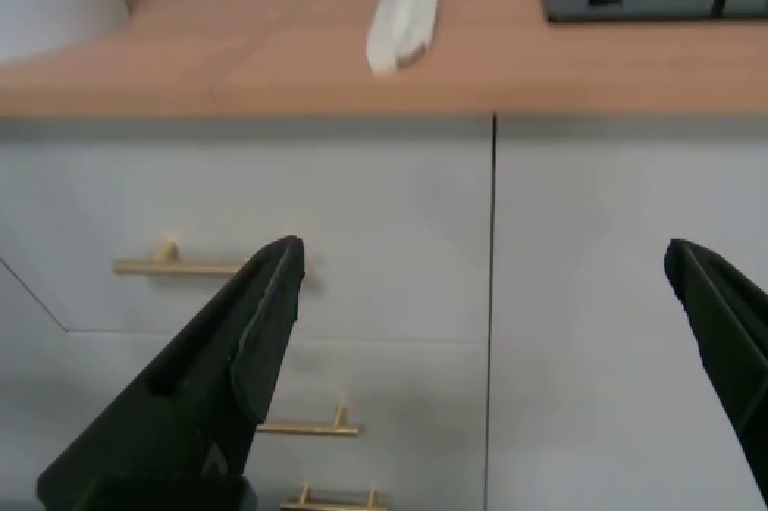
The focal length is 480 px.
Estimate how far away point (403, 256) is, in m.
0.416
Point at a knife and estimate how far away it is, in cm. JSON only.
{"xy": [401, 34], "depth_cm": 28.2}
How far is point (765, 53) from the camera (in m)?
0.286
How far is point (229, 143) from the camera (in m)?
0.333
